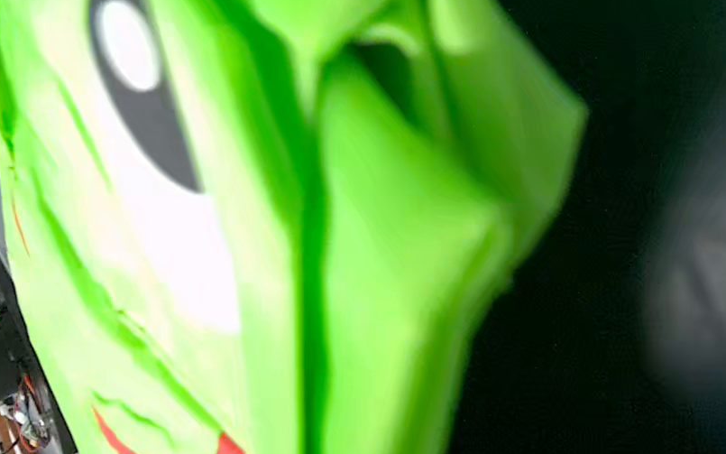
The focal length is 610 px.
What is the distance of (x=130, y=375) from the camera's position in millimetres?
137

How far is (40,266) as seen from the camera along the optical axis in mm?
164

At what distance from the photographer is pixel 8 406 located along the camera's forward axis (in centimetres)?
44.4

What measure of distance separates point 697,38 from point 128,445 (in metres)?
0.146

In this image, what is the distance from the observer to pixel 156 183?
0.082 m

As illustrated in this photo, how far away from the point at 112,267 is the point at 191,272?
6.1cm

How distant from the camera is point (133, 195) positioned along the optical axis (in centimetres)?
8.9

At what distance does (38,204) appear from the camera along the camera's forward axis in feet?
0.514

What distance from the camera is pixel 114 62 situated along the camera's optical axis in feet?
0.246

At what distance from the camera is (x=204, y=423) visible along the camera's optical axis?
122 millimetres

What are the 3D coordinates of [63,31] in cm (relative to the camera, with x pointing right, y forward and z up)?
(-4.4, 8.1, 2.7)

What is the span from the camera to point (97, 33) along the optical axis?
0.075 m

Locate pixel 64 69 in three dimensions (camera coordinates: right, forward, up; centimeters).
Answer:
(-4.6, 8.6, 2.3)

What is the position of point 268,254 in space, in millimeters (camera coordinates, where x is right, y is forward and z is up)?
(-11, 66, -3)
